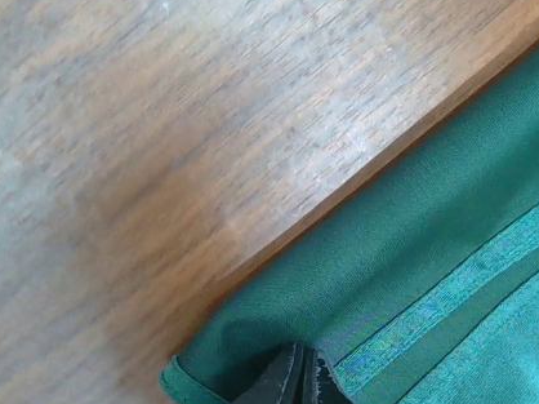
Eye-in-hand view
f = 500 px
Q1. How distant is the cloth located at (520, 297) from the gripper fingertips? Measure in cm. No need to be exact. Reply in plain English.
A1. I estimate 8 cm.

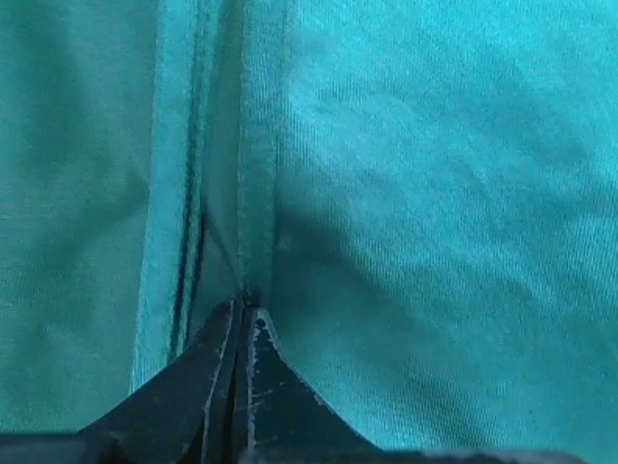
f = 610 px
Q2. How distant is the cloth located at (408, 92) from the gripper fingertips? Measure in cm. No need to be exact. Reply in plain English.
A2. I estimate 7 cm.

